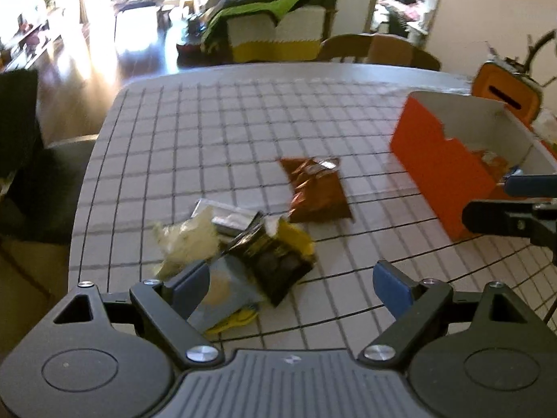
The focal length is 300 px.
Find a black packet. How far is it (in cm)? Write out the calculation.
Position in the image: (275, 265)
Opposite edges: (240, 235), (293, 284)
Span in pixels = √((293 − 240)² + (284 − 235)²) = 72 px
Actual span ≈ 6.9 cm
Distance from the camera = focal length × actual span ÷ span in pixels = 300 × 6.9 ÷ 72 = 28.8 cm
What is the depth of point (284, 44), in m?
1.92
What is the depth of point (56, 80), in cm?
216.8
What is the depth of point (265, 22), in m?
1.74
